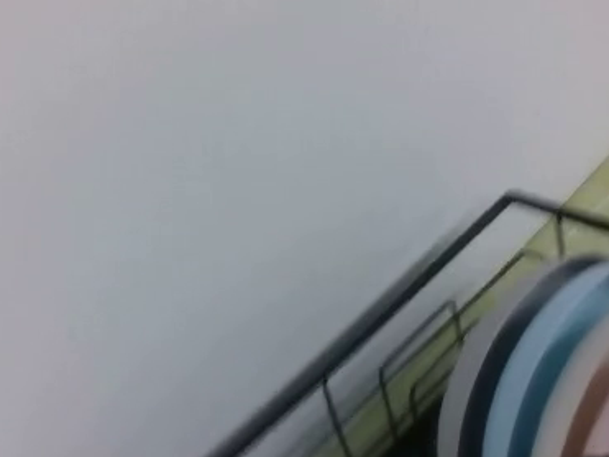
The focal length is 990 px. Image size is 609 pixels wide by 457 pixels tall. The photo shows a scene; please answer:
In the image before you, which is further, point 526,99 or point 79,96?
point 526,99

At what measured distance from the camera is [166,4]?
0.437 metres

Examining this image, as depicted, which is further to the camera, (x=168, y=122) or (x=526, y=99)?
(x=526, y=99)

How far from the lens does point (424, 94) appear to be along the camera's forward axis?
60.4cm

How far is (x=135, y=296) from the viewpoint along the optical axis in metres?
0.491

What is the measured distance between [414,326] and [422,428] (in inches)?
2.84

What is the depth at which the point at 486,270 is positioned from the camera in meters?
0.734

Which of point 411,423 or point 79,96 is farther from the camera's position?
point 411,423

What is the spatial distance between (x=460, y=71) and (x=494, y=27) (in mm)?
36

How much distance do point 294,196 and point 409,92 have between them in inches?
3.95

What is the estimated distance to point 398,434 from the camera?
69.6 centimetres

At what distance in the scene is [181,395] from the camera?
21.43 inches

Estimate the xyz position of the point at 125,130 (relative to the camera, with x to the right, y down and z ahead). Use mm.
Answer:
(-81, -44, 447)

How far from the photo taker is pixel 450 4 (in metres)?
0.589

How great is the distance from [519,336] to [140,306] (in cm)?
20.6

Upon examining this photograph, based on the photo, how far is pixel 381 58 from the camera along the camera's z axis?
562 millimetres

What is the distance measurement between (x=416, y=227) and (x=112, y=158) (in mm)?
263

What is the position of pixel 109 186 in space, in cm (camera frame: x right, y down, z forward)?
(-9.0, -1.9, 45.2)

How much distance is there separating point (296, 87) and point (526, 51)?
0.214 m

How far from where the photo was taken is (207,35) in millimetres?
461

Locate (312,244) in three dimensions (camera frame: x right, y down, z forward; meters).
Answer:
(0.005, 0.009, 0.579)
